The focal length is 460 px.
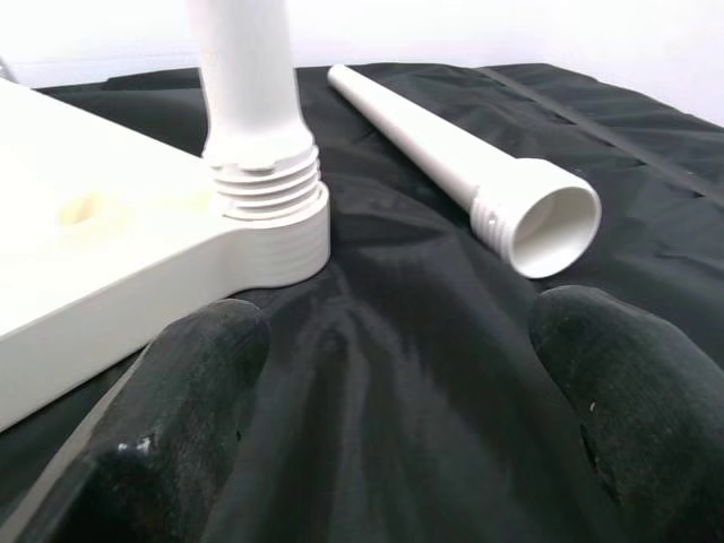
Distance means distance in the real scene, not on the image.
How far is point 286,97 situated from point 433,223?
10.6 centimetres

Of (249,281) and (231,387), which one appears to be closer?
(231,387)

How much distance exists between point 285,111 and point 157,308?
0.090 metres

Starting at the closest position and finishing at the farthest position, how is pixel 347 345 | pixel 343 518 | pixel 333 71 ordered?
pixel 343 518, pixel 347 345, pixel 333 71

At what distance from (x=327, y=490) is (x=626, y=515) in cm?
8.1

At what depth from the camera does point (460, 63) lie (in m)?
0.531

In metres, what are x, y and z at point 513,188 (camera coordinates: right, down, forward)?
(0.066, -0.032, 0.204)

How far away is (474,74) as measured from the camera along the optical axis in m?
0.509

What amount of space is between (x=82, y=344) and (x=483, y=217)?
16.9 centimetres

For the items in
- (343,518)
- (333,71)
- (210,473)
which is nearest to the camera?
(210,473)

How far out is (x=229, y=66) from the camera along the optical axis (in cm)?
16.0

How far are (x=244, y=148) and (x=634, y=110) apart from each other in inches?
14.07

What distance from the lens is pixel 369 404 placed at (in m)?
0.153

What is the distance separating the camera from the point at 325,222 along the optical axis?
0.692 feet

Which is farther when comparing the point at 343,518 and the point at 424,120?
the point at 424,120

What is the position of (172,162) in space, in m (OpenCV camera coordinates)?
(-0.100, -0.051, 0.239)

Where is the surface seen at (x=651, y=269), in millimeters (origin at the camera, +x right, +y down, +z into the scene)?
(131, 5, 210)

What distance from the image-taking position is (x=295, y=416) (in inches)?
5.94

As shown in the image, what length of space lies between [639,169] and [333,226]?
0.211 meters

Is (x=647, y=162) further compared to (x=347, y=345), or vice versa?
(x=647, y=162)

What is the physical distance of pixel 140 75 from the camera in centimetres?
47.6

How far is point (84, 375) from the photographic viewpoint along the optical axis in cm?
16.3

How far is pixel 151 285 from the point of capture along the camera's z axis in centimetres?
17.1
